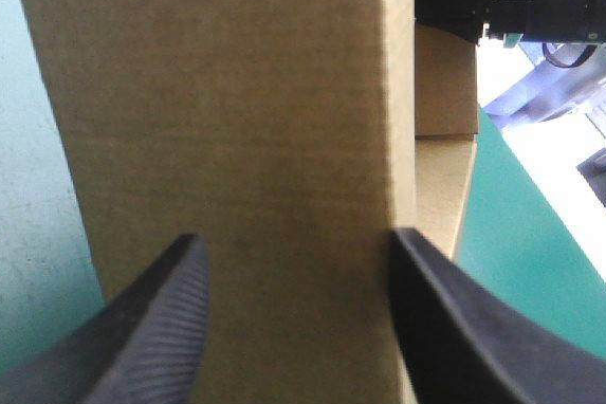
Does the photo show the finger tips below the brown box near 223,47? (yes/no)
yes
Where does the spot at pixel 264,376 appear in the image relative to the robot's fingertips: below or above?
below
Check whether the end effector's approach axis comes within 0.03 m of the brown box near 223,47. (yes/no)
no
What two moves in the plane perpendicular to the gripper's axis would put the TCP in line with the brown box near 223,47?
left by 0.017 m, then up by 0.049 m
